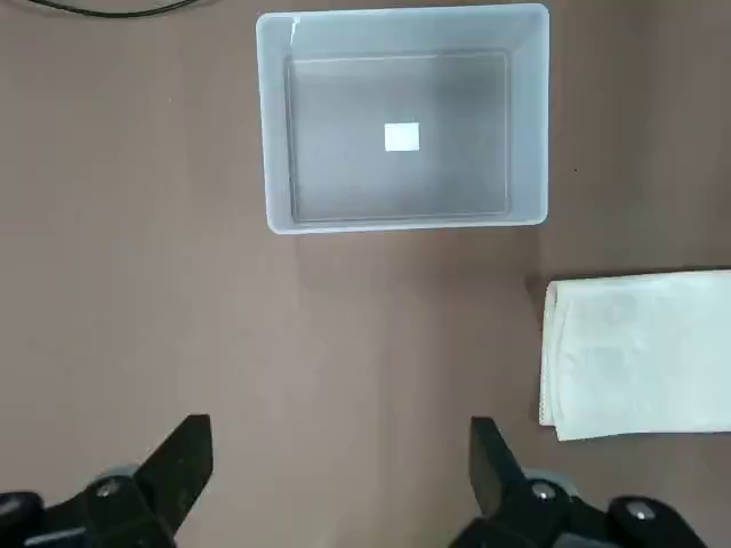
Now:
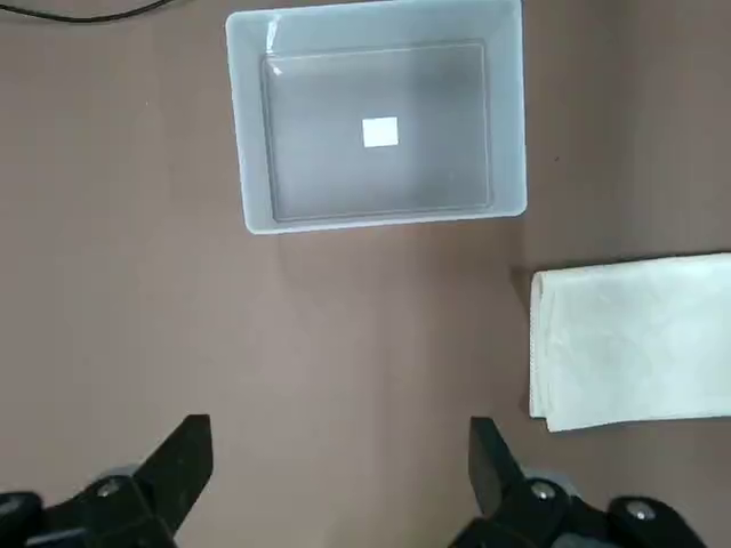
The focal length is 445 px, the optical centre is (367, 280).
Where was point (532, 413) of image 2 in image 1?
[542, 422]
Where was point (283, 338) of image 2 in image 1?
[297, 338]
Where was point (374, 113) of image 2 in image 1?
[396, 118]
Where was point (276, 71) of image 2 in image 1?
[301, 73]
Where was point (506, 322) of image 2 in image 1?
[519, 329]
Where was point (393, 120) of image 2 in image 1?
[415, 126]
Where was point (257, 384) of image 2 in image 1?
[269, 382]
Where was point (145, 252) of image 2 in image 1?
[163, 248]
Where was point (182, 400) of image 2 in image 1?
[193, 396]
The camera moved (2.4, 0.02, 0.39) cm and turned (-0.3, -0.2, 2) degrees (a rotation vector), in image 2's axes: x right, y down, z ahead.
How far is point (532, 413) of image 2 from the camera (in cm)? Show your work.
Match in image 1: (542, 422)
Lens distortion: small
Without the rotation = (542, 422) rotated by (0.3, 0.2, -2) degrees = (548, 413)
Disparity in x = 548 - 532 = 16 px
Pixels from centre = 548 - 367 = 181 px
Depth = (focal length * move right - pixels from centre * move ahead) / disparity = (445 * 2.4 - 181 * 0.39) / 16 = (1068 - 70.59) / 16 = 997.41 / 16 = 62.3 cm
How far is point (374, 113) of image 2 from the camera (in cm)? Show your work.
Match in image 1: (396, 118)
Lens distortion: small
Without the rotation = (396, 118) rotated by (0.3, 0.2, -2) degrees = (392, 114)
Disparity in x = 392 - 374 = 18 px
Pixels from centre = 392 - 367 = 25 px
Depth = (focal length * move right - pixels from centre * move ahead) / disparity = (445 * 2.4 - 25 * 0.39) / 18 = (1068 - 9.75) / 18 = 1058.25 / 18 = 58.8 cm
